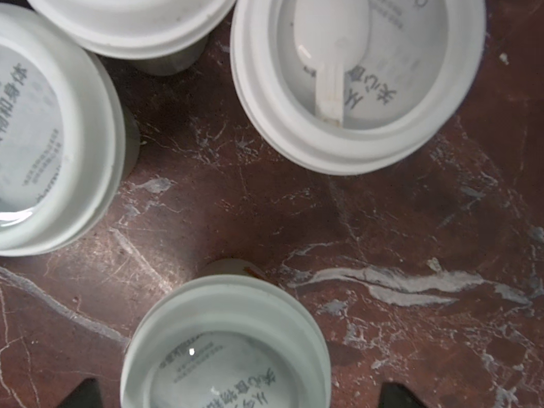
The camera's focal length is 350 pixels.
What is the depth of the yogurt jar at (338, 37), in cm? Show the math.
Real size ≈ 7.0 cm
Edge pixels: (231, 37), (484, 37)
Size in pixels = 484 − 231 = 253 px
Distance from the camera = focal length × real size / size in pixels = 350 × 7.0 / 253 = 9.7 cm
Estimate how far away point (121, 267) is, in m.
0.185
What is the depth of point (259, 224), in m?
0.182
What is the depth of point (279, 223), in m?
0.182
